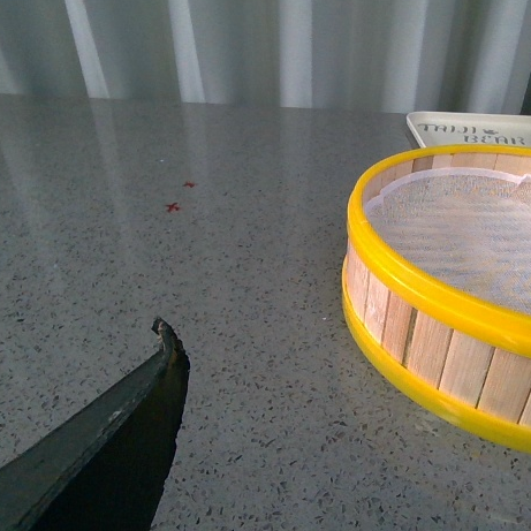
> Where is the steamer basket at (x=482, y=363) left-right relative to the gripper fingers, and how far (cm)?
5.1 centimeters to the right.
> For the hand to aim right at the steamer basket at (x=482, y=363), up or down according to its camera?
Down.
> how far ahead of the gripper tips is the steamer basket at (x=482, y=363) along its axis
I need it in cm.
6.4 centimeters.
